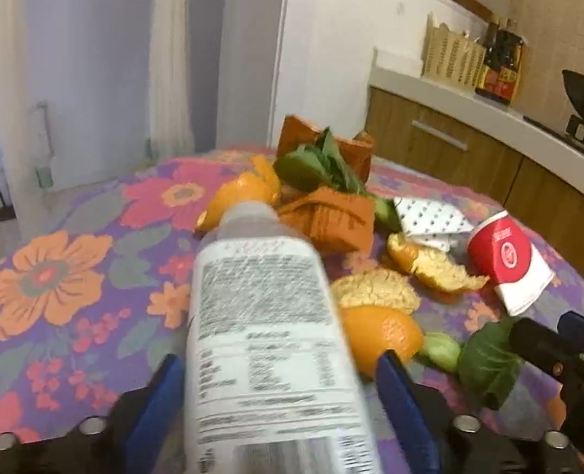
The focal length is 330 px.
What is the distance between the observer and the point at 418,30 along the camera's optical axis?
0.683m

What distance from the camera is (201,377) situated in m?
0.095

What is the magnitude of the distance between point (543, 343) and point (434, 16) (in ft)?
2.876

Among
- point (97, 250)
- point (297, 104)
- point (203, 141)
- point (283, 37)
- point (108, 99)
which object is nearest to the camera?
point (97, 250)

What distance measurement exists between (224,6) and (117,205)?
75.1 centimetres

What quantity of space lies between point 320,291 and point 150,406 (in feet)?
0.252

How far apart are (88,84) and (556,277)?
6.810 ft

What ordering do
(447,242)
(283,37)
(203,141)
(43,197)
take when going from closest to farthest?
1. (447,242)
2. (283,37)
3. (43,197)
4. (203,141)

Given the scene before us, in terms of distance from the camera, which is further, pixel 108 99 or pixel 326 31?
pixel 108 99

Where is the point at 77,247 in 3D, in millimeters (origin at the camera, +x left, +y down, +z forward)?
(172, 4, 229)

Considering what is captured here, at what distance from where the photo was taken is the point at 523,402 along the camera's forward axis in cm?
14.8

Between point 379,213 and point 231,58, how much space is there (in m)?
0.706

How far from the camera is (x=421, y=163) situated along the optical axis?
66.3cm

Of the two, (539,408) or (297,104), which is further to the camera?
(297,104)

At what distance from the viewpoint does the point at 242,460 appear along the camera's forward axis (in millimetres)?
71

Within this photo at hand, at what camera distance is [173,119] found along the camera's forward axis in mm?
844

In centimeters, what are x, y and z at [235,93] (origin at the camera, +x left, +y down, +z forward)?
(13.9, -36.3, 77.8)

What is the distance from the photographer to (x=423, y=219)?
24.7cm

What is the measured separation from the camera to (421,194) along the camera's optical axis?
35.6cm

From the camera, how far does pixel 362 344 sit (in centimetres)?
14.6

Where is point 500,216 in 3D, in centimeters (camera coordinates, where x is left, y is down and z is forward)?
(-16.9, -2.1, 23.3)

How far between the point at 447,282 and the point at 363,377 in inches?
3.88
